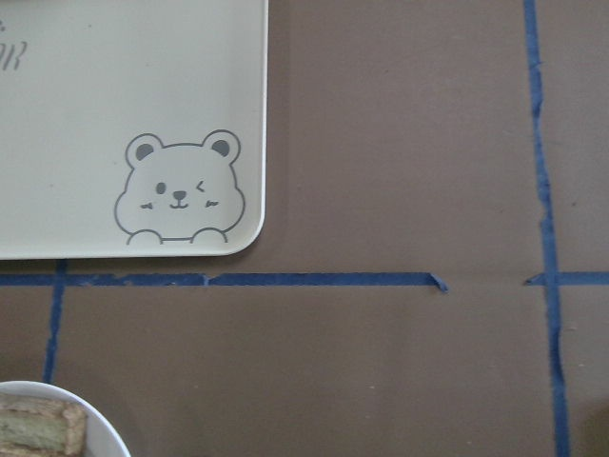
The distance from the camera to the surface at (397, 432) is 32.3 centimetres.
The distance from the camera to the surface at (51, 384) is 35.2 centimetres.
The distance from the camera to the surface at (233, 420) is 33.5 centimetres.
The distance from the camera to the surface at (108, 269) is 36.6 centimetres.
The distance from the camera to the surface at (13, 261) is 37.6 centimetres.
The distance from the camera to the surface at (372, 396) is 32.9 centimetres.
